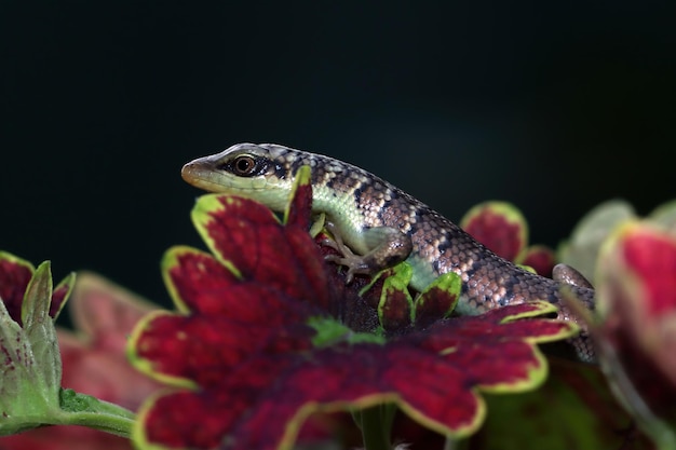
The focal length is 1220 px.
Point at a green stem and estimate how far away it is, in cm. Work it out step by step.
Position in the image: (99, 421)
Edges: (54, 418), (133, 423)
Size in the image = √((133 - 54)² + (423 - 418)²) = 79 px
True size ≈ 1.1 cm
Distance from the camera = focal length × true size / size in the image = 1220 × 1.1 / 79 = 17.0 cm
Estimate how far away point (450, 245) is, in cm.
24.5
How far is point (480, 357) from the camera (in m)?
0.148
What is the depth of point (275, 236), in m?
0.159
